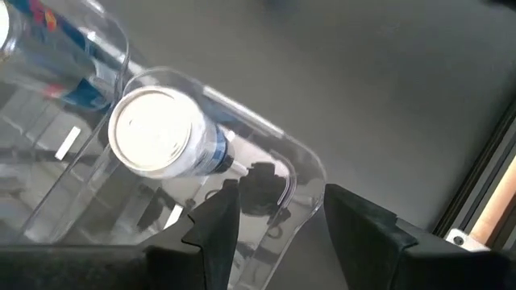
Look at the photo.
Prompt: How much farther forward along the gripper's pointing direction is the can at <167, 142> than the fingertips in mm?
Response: Still 66 mm.

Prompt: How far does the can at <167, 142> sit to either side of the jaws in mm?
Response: Close to 71 mm left.

